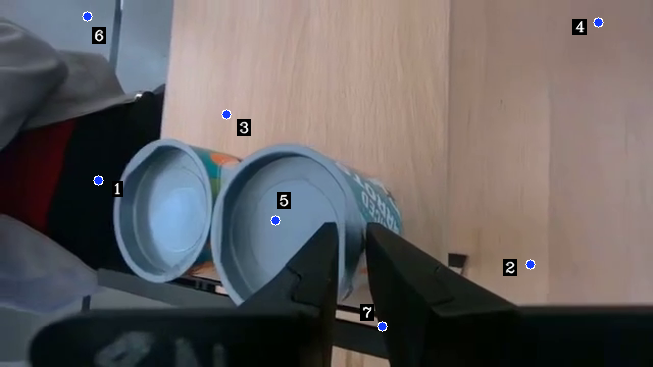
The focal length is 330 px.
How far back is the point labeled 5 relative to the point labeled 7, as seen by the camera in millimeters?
26mm.
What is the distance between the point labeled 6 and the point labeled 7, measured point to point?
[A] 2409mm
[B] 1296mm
[A] 2409mm
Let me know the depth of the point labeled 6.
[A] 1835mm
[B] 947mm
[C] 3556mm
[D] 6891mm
[A] 1835mm
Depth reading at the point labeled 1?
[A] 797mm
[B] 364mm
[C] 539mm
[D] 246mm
[C] 539mm
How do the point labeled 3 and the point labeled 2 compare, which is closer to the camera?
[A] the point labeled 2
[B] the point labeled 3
[B] the point labeled 3
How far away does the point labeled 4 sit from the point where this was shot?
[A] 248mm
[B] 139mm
[A] 248mm
